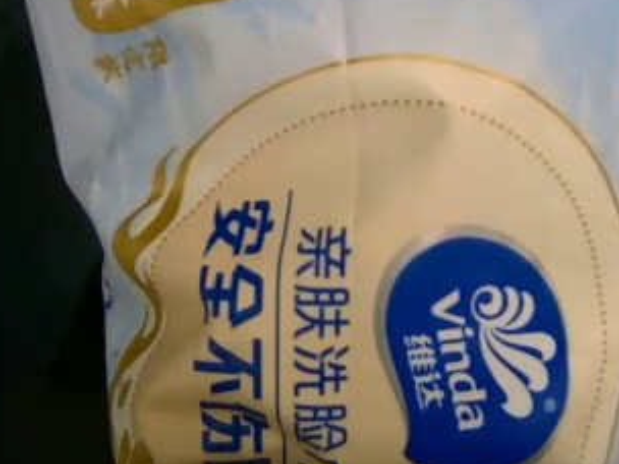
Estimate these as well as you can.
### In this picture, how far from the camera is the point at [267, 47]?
~7.1 centimeters.

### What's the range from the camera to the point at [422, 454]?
~7.8 centimeters.

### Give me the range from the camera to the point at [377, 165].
~7.2 centimeters.

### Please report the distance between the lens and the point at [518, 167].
~7.3 centimeters.

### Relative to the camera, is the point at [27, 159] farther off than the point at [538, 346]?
Yes.

